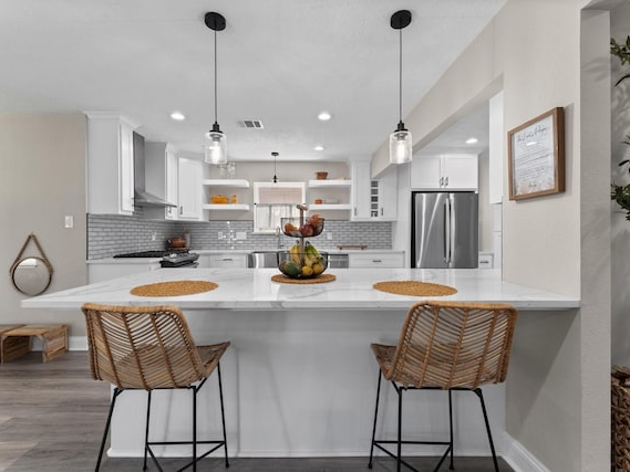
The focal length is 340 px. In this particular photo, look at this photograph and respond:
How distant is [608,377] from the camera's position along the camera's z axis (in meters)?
1.36

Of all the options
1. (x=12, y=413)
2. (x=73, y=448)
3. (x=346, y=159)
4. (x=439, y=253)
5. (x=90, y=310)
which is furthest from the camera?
(x=346, y=159)

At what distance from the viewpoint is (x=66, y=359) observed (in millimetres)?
3128

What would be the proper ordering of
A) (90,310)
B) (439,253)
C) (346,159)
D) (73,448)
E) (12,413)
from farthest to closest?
(346,159) > (439,253) > (12,413) > (73,448) > (90,310)

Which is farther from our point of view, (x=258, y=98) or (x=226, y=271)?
(x=258, y=98)

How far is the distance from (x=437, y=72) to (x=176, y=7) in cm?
179

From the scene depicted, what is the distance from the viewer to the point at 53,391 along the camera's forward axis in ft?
8.18

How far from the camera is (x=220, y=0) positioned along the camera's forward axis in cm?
176

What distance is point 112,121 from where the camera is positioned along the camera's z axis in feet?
11.2

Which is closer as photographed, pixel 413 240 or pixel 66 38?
pixel 66 38

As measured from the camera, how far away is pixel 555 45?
1.46 meters

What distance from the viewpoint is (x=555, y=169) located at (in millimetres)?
1432

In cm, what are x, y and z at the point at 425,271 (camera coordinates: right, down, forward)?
(75, 24, 232)

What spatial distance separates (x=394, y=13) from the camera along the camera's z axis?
188 cm

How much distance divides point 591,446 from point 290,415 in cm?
130

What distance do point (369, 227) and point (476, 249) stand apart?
66.5 inches

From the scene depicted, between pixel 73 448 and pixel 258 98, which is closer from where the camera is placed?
pixel 73 448

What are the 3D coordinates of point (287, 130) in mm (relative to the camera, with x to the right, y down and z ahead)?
(-323, -1216, 3921)

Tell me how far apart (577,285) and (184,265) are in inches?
156

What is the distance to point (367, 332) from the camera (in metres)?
1.80

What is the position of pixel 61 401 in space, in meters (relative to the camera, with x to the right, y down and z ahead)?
(-1.79, 1.17, 2.35)

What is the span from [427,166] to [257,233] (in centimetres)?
281

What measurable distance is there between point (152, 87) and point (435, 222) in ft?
11.9
